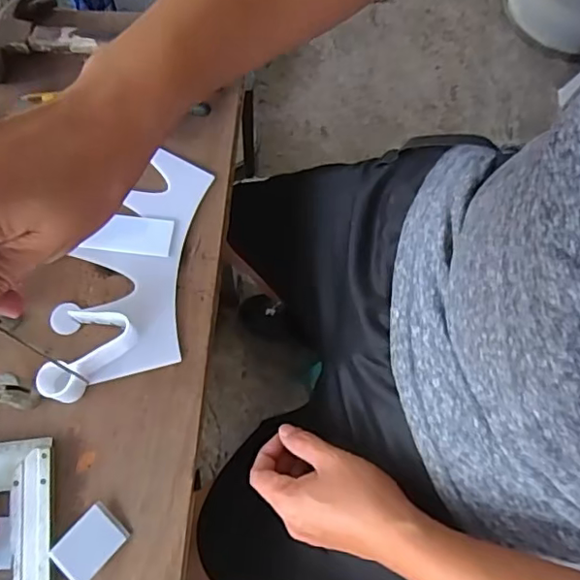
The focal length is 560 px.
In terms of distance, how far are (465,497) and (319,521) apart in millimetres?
109

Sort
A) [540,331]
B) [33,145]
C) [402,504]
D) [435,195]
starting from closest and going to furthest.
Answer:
[33,145]
[540,331]
[402,504]
[435,195]

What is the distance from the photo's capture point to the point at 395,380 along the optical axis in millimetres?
466

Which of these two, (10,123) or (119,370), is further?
(119,370)

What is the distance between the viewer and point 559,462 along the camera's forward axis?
1.161 feet

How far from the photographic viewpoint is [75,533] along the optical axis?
17.85 inches

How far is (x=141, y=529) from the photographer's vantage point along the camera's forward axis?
0.467 m

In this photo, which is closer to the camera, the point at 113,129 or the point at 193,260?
the point at 113,129

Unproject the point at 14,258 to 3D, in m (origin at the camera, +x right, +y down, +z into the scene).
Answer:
(-0.128, -0.015, 0.247)

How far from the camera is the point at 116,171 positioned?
25.8 centimetres

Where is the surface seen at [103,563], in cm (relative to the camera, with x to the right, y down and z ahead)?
(-15.2, 22.0, 45.3)

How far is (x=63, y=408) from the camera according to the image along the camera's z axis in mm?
493

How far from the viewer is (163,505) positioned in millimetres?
475

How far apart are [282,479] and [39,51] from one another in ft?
1.703

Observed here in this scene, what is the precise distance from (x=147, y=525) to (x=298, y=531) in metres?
0.124

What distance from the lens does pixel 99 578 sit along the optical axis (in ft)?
1.482

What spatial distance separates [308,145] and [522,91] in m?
0.563

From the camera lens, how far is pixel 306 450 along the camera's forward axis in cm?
48.1

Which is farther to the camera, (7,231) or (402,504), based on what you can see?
(402,504)

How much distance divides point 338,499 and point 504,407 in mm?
143

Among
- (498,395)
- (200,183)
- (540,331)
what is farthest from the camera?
(200,183)

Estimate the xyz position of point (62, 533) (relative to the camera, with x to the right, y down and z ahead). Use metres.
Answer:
(-0.187, 0.200, 0.455)

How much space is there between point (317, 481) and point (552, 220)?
10.14 inches
